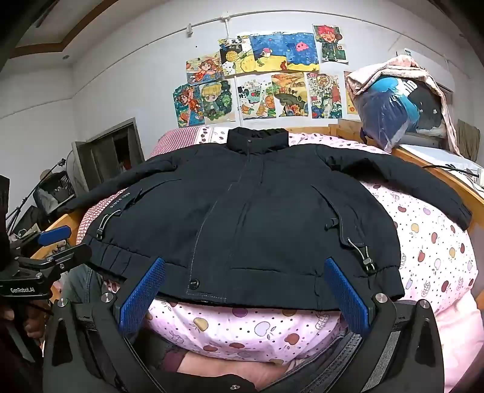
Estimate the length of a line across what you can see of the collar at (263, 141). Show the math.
Real span ~ 22.6 cm
Endpoints: (226, 140), (288, 142)
Span in the image = sqrt((288 - 226)**2 + (142 - 140)**2) = 62 px
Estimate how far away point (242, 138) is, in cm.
63.1
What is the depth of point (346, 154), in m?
0.395
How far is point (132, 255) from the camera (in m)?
0.226
